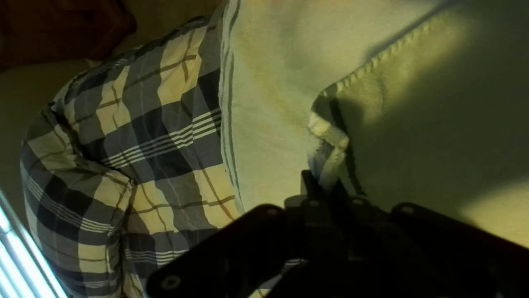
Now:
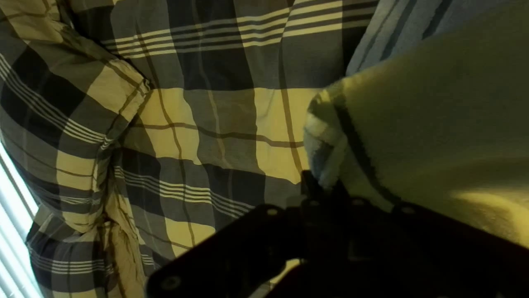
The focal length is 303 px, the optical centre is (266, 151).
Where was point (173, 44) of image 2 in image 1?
[142, 154]
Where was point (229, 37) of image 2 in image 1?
[169, 144]
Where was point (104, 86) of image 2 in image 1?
[104, 190]
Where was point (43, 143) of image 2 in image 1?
[68, 241]
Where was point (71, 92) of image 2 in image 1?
[83, 199]
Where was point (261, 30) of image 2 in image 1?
[183, 137]
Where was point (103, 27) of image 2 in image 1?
[101, 151]
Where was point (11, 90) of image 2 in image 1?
[44, 206]
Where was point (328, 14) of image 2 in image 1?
[208, 124]
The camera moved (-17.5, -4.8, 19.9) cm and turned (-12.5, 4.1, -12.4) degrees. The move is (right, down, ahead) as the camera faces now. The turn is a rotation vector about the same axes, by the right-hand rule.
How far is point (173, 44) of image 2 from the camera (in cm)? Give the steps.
Match in image 1: (142, 154)
Lens distortion: small
With the camera's turn undone = (142, 154) rotated by (12.5, -4.1, 12.4) degrees = (121, 55)
Shift in x = 121 - 173 = -52 px
Pixels from centre = 121 - 266 = -145 px
Depth = (focal length · move right - pixels from centre · move ahead) / shift = (303 · (-17.5) - (-145) · 19.9) / (-52) = (-5302.5 - (-2885.5)) / (-52) = -2417 / (-52) = 46.5 cm
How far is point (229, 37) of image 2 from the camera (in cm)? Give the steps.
Match in image 1: (169, 144)
Lens distortion: small
With the camera's turn undone = (169, 144) rotated by (12.5, -4.1, 12.4) degrees = (152, 51)
Shift in x = 152 - 229 = -77 px
Pixels from centre = 152 - 266 = -114 px
Depth = (focal length · move right - pixels from centre · move ahead) / shift = (303 · (-17.5) - (-114) · 19.9) / (-77) = (-5302.5 - (-2268.6)) / (-77) = -3033.9 / (-77) = 39.4 cm
